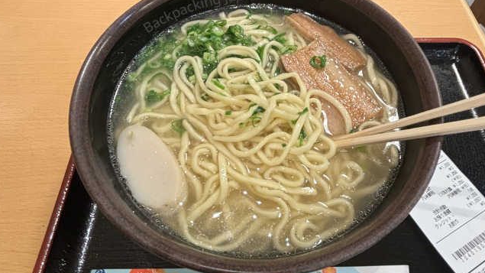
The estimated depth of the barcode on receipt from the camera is 27.2cm.
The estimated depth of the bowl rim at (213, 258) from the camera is 21.3cm.
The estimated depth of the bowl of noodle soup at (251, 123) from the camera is 30.8cm.
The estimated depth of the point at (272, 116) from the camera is 30.9cm.
